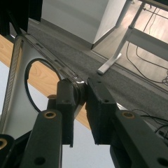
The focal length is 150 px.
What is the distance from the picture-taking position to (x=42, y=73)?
435mm

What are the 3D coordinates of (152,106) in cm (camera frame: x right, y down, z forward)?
(60.8, 20.5, 145.6)

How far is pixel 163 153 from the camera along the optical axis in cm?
5.2

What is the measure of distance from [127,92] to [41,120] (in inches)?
58.50

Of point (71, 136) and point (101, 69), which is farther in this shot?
point (101, 69)

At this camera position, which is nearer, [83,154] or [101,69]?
[83,154]

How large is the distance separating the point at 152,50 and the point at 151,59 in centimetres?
51.7

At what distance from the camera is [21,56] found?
0.130 metres

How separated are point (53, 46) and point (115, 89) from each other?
0.791 metres

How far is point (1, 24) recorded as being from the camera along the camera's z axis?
1.447 meters

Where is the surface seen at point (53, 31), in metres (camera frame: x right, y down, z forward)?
(-0.374, -0.639, 1.829)

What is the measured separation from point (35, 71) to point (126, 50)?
1780 mm

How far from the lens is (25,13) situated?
4.298ft

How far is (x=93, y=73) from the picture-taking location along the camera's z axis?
5.008 ft

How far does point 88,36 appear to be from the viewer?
1.707m

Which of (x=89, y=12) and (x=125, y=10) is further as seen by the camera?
(x=125, y=10)

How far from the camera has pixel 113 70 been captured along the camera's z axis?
5.424 ft

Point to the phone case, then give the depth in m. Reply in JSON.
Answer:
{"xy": [21, 94], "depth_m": 0.155}
